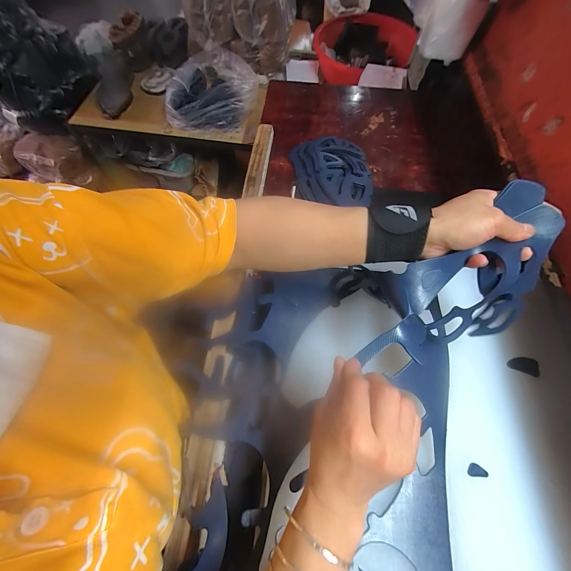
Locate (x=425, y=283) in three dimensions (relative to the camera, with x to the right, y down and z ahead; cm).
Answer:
(13.3, -0.2, 23.4)

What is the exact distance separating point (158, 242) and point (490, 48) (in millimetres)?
691

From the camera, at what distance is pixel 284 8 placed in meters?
0.86

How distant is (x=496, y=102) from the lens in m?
0.44

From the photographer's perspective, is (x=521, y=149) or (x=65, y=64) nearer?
(x=521, y=149)

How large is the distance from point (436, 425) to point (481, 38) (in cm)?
70.8

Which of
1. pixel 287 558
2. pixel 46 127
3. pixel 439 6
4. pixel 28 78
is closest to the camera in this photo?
pixel 287 558

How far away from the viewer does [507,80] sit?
421 millimetres

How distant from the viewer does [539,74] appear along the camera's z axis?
0.37m

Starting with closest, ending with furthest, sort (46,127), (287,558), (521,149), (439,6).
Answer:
(287,558)
(521,149)
(439,6)
(46,127)

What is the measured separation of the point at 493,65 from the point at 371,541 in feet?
2.49

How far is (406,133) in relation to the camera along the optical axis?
610mm

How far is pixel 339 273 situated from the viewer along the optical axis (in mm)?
373

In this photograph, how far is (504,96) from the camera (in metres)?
0.42

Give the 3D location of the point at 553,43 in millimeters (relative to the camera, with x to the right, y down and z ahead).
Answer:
(390, -352, 359)

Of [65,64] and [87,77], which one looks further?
[87,77]

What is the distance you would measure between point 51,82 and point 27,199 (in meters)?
1.20

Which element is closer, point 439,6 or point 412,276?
point 412,276

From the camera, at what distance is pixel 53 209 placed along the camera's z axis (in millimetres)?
169

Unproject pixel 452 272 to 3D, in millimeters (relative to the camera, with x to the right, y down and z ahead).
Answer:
(158, -12, 234)

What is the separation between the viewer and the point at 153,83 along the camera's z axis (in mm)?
954

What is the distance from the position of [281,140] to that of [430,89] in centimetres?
44.6

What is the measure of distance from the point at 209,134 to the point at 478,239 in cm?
94.7
